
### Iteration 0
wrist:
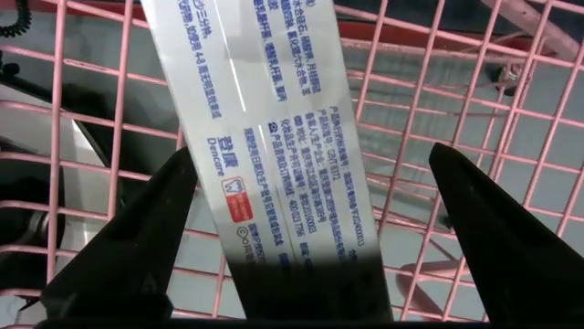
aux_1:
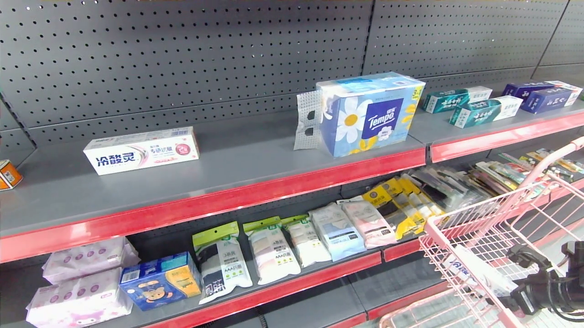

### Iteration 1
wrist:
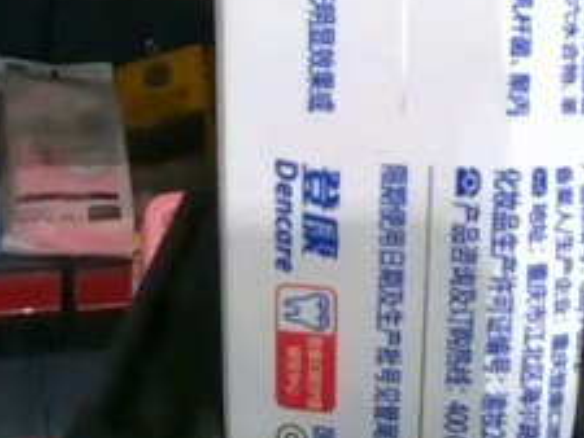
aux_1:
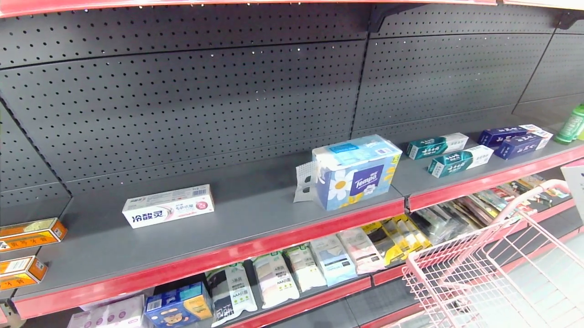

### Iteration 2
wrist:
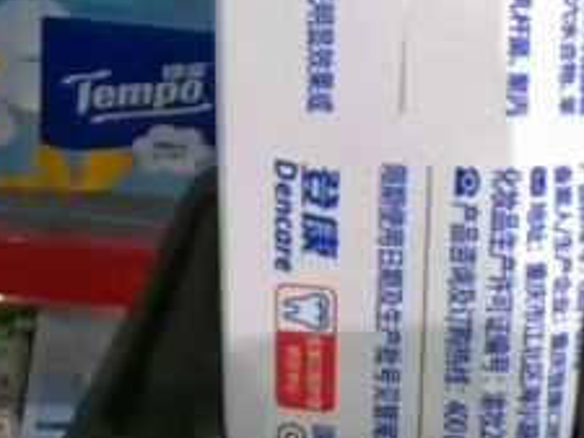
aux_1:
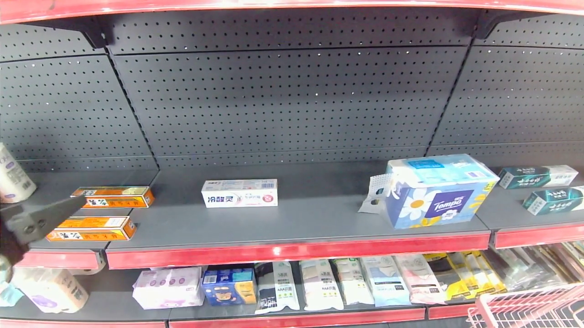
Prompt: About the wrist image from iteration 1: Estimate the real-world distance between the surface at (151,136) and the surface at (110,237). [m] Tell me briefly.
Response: Close to 0.123 metres.

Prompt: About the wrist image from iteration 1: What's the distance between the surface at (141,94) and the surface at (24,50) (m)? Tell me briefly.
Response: 0.145 metres or so.

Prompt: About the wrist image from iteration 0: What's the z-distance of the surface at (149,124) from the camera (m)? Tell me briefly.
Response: 0.761 metres, roughly.

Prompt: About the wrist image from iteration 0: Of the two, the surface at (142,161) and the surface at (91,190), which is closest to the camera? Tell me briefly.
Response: Pretty sure it's the surface at (91,190).

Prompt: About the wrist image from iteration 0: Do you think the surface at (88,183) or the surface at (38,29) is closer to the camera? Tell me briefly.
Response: Looks like the surface at (88,183).

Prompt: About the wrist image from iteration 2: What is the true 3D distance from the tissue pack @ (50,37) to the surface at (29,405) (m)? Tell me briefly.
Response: About 0.482 metres apart.

